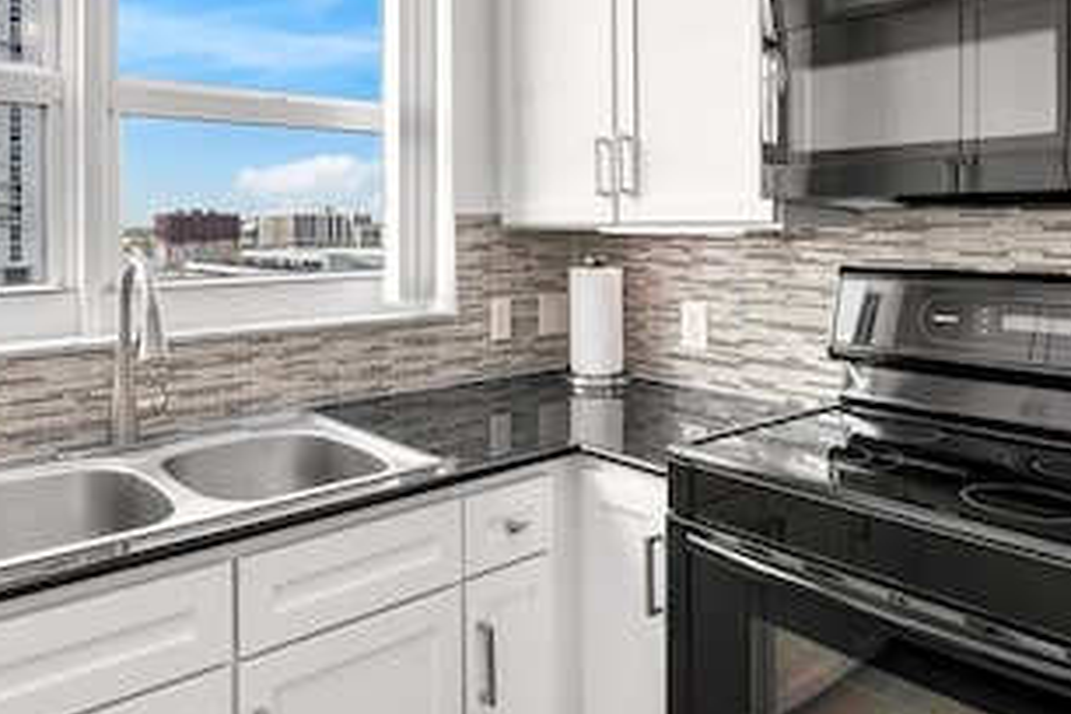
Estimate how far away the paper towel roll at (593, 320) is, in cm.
236.7
